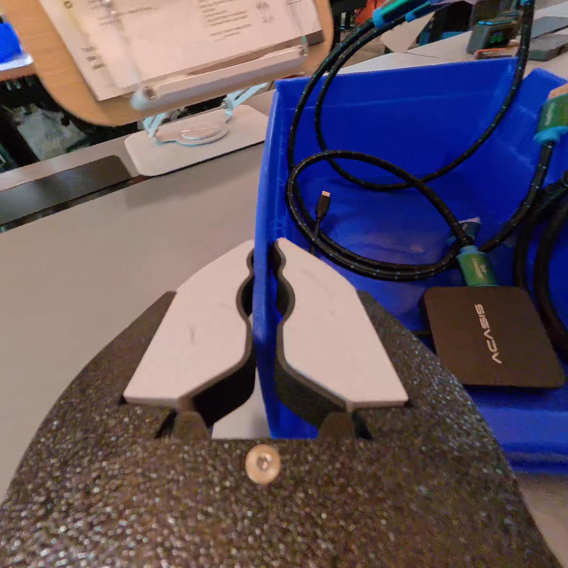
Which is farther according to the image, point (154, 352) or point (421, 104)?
point (421, 104)

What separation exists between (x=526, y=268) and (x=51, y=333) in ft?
1.141

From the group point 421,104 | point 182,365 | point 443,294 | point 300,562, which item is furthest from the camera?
point 421,104

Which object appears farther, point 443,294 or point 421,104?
point 421,104

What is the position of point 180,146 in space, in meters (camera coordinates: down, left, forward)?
(-0.207, 0.157, 0.406)

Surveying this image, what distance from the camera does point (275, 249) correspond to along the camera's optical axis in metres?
0.116

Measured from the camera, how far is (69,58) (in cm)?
22.8

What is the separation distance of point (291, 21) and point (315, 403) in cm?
42.0

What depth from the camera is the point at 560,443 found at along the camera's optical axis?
11.6cm

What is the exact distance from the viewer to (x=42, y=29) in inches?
8.48

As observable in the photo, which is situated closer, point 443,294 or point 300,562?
point 300,562

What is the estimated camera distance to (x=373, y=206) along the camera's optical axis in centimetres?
29.0

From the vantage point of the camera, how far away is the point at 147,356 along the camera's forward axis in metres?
0.071

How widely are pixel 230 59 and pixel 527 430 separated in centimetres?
37.7

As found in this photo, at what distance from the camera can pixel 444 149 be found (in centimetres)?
29.7

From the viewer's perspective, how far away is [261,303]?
103 mm

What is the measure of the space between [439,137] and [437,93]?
41 millimetres

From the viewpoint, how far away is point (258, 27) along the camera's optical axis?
0.987 feet

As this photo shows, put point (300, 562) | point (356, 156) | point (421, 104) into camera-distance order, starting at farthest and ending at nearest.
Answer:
point (421, 104) → point (356, 156) → point (300, 562)

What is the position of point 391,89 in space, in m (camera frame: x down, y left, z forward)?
(-0.183, -0.099, 0.263)

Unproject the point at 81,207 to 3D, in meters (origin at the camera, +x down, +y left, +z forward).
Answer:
(-0.093, 0.244, 0.322)

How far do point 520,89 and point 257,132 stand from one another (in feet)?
1.011

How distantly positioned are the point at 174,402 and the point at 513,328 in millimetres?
197
